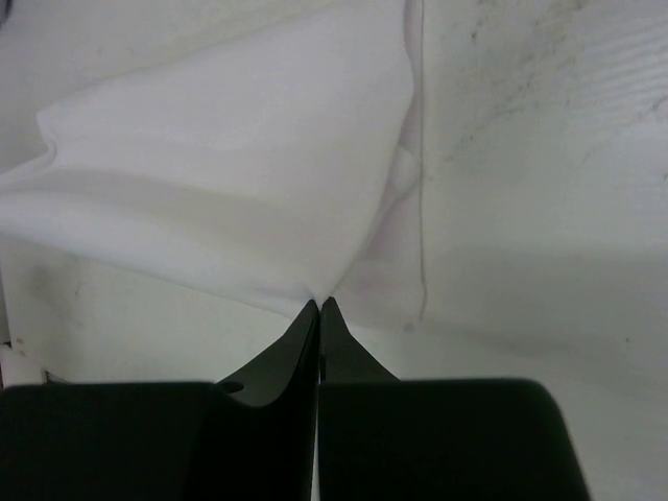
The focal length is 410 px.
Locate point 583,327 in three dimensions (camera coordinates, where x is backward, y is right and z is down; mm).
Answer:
(-153, 93, 27)

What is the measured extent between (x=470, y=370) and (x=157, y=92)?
261mm

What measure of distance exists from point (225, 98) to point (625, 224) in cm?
21.1

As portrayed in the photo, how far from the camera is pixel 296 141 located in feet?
0.71

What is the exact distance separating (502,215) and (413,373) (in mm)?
86

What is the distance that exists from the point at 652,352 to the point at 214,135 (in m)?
0.24

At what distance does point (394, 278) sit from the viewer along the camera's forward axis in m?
0.20

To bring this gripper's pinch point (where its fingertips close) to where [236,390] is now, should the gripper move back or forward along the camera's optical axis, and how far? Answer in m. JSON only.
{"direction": "back", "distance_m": 0.078}

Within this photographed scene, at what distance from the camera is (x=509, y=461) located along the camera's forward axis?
3.0 cm

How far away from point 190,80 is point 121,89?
7.6 cm

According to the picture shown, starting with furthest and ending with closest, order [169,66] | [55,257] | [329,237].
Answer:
[55,257] → [169,66] → [329,237]

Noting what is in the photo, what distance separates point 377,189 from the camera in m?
0.19

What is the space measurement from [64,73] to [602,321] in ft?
1.58

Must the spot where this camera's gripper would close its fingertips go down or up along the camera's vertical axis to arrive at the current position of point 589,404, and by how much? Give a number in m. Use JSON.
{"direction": "down", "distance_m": 0.038}

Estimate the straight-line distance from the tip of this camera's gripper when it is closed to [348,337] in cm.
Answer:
4.4

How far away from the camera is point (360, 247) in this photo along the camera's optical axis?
0.20 metres

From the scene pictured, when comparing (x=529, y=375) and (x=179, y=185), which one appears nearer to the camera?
(x=529, y=375)

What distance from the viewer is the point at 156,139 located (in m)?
0.28

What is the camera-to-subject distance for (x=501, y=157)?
0.16m

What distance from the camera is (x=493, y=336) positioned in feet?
0.57

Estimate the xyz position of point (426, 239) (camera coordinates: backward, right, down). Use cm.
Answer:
(-18.7, 4.1, -0.7)

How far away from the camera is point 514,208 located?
0.16 m

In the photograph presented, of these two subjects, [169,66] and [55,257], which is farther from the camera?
[55,257]

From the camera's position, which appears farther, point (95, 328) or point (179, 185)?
point (95, 328)

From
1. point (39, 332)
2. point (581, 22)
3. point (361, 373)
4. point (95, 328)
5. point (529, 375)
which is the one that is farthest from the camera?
point (39, 332)

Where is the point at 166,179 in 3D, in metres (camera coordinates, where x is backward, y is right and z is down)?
(-0.268, -0.111, -0.049)

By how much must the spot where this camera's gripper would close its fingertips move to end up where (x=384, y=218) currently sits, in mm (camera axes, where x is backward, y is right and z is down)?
(-49, 28, -36)
